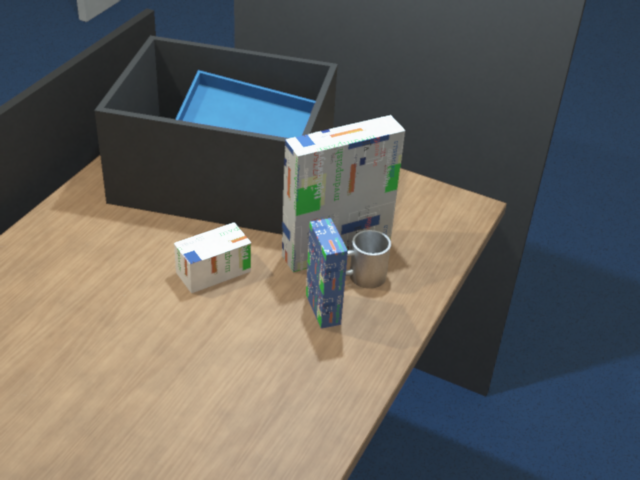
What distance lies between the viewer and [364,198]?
1.727 metres

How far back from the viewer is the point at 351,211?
68.20 inches

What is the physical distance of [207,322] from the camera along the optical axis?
5.429ft

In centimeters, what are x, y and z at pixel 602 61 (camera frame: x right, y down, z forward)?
(128.1, -80.9, 428.7)

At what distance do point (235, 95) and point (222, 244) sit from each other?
1.353ft

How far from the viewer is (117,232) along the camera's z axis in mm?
1827

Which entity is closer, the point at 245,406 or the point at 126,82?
the point at 245,406

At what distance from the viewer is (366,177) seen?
1696mm

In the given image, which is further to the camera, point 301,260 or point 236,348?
point 301,260

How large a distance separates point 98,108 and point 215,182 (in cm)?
25.5

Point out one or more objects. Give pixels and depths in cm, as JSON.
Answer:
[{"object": "mug", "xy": [368, 264], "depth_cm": 170.4}]

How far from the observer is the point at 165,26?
14.218 feet

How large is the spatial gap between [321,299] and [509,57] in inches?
31.63

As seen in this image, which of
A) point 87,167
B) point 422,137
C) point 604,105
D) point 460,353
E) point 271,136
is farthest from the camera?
point 604,105

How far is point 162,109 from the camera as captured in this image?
2074mm

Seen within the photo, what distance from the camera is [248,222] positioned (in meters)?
1.844

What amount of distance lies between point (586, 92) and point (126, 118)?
2.799 m

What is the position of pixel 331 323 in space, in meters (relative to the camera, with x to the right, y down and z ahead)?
(0.020, 0.146, 1.655)
